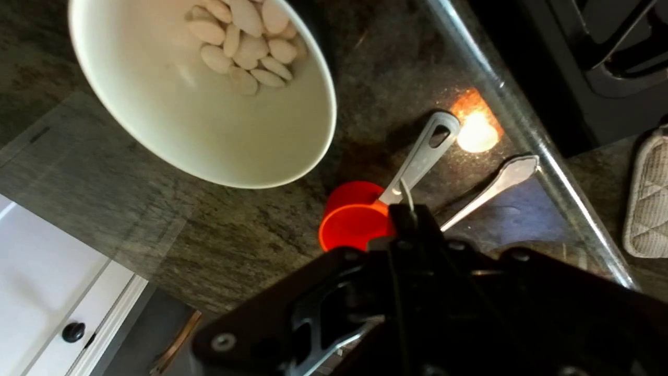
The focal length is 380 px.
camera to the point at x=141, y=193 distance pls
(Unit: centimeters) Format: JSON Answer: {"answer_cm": 34.9}
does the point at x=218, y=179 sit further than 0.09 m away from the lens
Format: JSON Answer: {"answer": true}
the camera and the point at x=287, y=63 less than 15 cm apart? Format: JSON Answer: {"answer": false}
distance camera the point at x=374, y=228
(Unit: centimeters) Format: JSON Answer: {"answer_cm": 28.3}
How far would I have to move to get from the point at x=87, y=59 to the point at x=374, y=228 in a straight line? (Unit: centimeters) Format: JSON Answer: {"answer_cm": 19.9}
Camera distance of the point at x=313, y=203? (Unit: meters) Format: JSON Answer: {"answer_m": 0.303}
